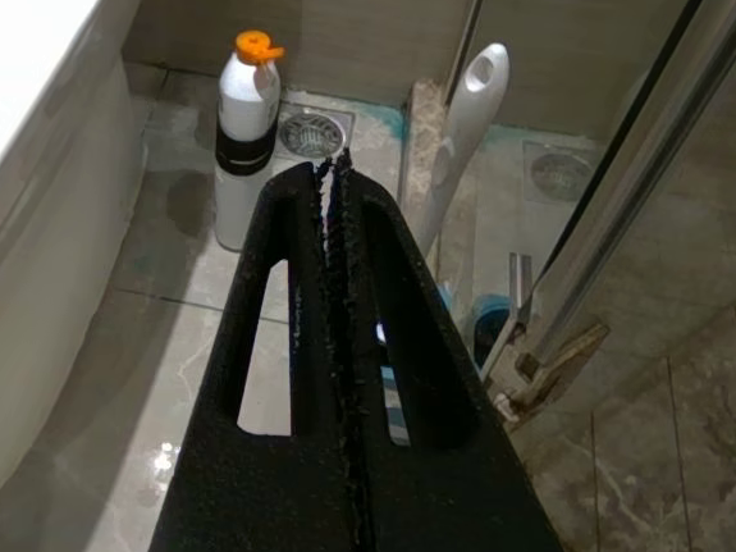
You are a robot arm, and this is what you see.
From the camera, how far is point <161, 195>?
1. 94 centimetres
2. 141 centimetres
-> 1
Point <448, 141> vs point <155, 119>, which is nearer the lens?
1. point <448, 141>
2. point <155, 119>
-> 1
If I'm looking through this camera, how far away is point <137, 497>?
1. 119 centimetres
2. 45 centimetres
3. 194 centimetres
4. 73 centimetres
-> 4
